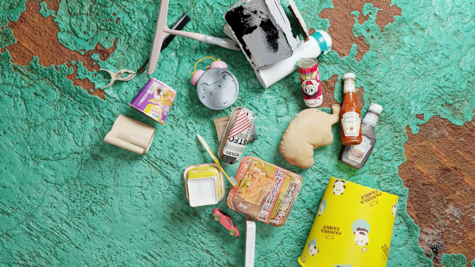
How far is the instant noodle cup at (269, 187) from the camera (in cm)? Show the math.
Endpoints: (235, 176), (295, 199)
Actual size ≈ 18.7 cm
Size in pixels = √((295 − 235)² + (199 − 176)²) = 64 px
Focal length ≈ 340 px
Depth = focal length × actual size ÷ size in pixels = 340 × 18.7 ÷ 64 = 99.3 cm
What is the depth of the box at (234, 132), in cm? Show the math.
Endpoints: (247, 108), (225, 163)
Actual size ≈ 16.6 cm
Size in pixels = √((247 − 225)² + (163 − 108)²) = 59 px
Depth = focal length × actual size ÷ size in pixels = 340 × 16.6 ÷ 59 = 95.7 cm
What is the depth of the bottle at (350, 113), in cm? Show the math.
Endpoints: (348, 73), (351, 144)
Actual size ≈ 20.5 cm
Size in pixels = √((351 − 348)² + (144 − 73)²) = 71 px
Depth = focal length × actual size ÷ size in pixels = 340 × 20.5 ÷ 71 = 98.2 cm
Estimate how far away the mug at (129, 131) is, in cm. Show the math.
Endpoints: (111, 127), (151, 143)
Actual size ≈ 11.7 cm
Size in pixels = √((151 − 111)² + (143 − 127)²) = 43 px
Depth = focal length × actual size ÷ size in pixels = 340 × 11.7 ÷ 43 = 92.5 cm
